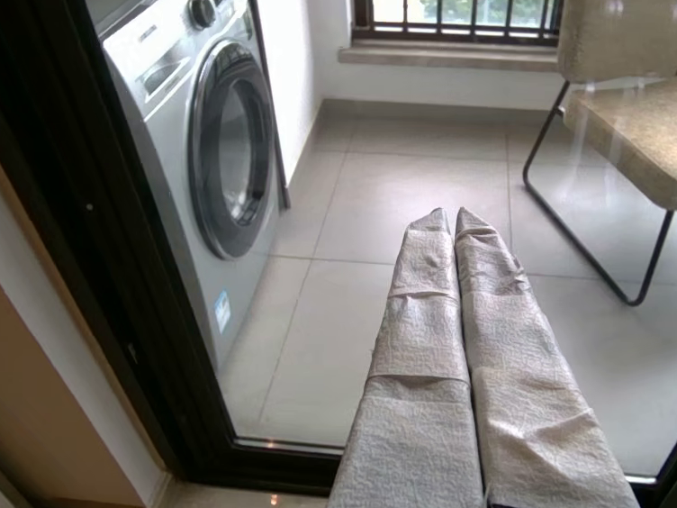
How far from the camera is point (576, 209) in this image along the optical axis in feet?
6.05

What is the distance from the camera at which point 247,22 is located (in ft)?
4.73

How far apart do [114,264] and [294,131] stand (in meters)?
1.16

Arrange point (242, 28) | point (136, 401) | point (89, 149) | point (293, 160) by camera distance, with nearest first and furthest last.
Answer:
point (89, 149) → point (136, 401) → point (242, 28) → point (293, 160)

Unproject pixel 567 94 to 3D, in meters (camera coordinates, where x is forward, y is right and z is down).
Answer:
(1.709, 0.688, -0.475)

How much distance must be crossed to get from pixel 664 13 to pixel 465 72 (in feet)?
2.44

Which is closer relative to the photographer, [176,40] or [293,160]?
[176,40]

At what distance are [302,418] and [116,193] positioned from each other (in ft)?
2.55

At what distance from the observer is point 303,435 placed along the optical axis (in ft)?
4.48

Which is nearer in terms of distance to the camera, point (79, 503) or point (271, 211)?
point (79, 503)

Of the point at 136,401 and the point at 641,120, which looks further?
the point at 641,120

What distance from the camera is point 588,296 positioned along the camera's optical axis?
1.59m

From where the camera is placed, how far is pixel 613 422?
4.331ft

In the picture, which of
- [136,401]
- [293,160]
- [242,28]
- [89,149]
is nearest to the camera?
[89,149]

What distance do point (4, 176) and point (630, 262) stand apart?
1.56m

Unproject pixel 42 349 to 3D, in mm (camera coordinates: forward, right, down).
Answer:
(851, -400, 132)

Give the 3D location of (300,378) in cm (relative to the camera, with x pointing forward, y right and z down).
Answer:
(149.2, -8.9, 31.9)

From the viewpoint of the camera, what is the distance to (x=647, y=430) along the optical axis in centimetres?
130.1

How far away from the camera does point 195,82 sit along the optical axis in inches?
46.30

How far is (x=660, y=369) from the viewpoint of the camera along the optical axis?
1.41m

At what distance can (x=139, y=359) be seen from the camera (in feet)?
3.45

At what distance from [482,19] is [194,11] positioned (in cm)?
136.0

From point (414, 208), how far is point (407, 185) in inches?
4.90
